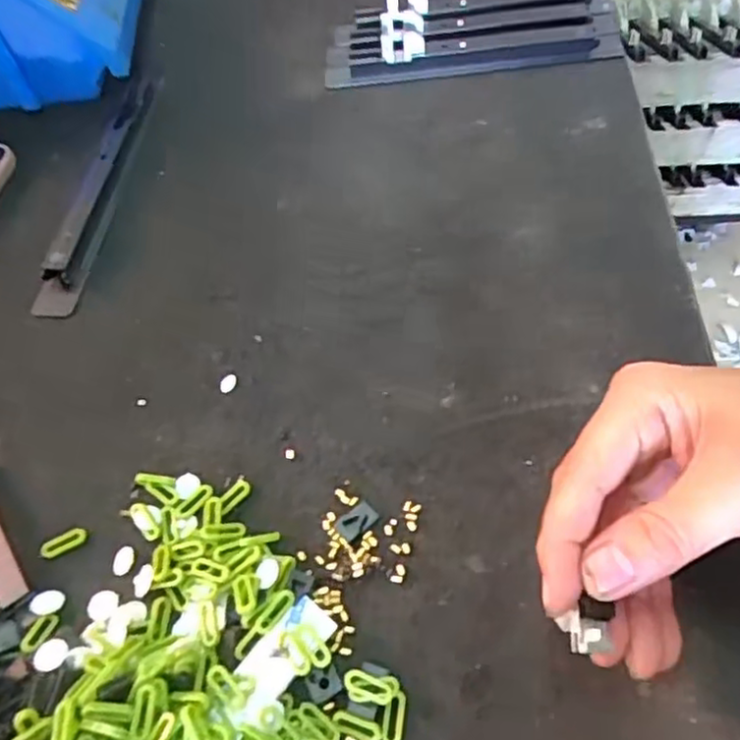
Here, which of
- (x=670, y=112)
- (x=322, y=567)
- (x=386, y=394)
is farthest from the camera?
(x=670, y=112)

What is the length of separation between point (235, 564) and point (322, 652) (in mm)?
54

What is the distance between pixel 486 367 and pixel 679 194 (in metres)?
0.893

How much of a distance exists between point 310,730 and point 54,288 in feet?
0.891

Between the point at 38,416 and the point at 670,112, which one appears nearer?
the point at 38,416

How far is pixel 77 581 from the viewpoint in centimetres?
31.1

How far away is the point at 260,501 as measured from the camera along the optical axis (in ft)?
1.049

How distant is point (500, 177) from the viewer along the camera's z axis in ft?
1.308

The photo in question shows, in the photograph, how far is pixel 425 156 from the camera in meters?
0.419

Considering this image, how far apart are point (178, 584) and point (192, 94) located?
1.086ft

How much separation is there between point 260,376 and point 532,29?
0.308m

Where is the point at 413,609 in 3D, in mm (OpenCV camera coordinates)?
(19, 101, 288)

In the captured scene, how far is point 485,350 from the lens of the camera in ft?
1.133

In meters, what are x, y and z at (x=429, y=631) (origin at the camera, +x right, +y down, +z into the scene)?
(0.025, 0.108, 0.284)

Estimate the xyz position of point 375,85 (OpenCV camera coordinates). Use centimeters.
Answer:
(0.4, -19.8, 45.3)

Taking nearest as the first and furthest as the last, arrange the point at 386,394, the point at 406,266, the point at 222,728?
the point at 222,728, the point at 386,394, the point at 406,266

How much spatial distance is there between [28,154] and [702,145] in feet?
3.040

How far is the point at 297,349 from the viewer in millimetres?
359

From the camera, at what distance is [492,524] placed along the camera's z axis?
30.4 centimetres

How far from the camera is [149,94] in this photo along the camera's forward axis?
0.457 metres

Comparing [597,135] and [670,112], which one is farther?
[670,112]

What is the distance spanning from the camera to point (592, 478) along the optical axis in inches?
9.63

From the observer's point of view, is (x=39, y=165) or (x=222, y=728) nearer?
(x=222, y=728)
